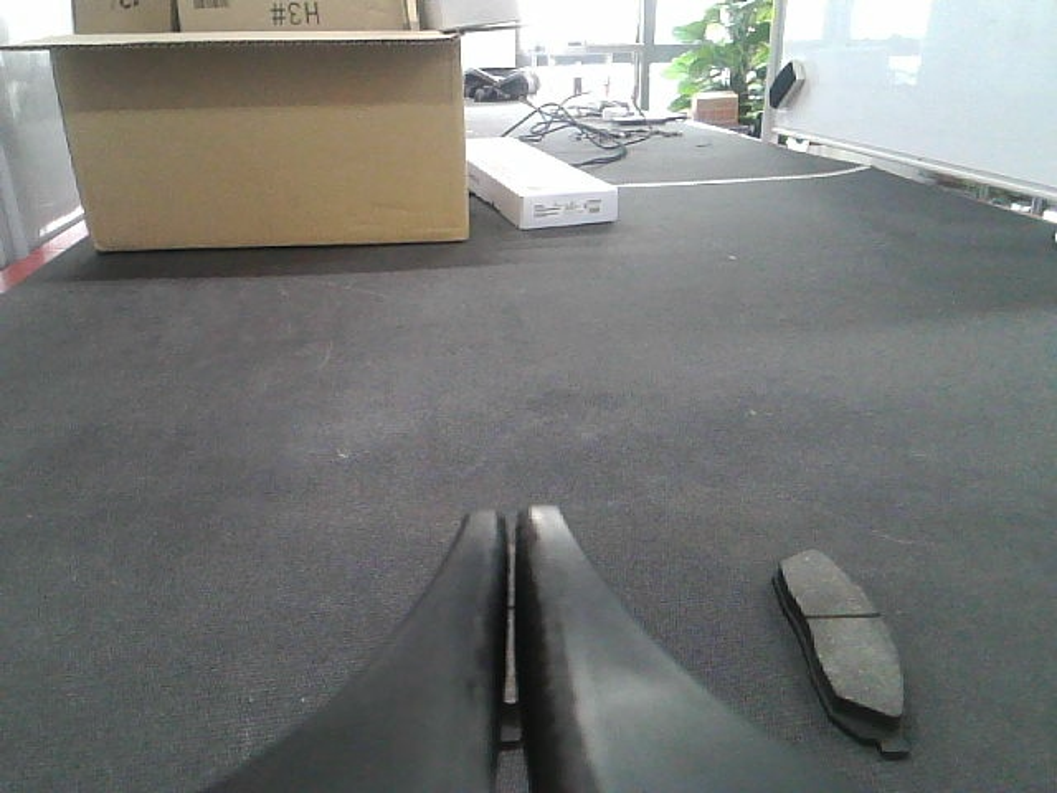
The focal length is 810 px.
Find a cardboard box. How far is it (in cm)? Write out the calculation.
Location: (266, 139)
Opposite edges: (67, 144), (462, 134)
Size in the image = sqrt((462 - 67)**2 + (144 - 134)**2) = 395 px
True size ~ 45.7 cm
Distance from the camera = focal length * true size / size in the image = 810 * 45.7 / 395 = 93.7 cm
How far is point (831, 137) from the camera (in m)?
1.676
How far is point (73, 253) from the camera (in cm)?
101.9
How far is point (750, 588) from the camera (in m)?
0.394
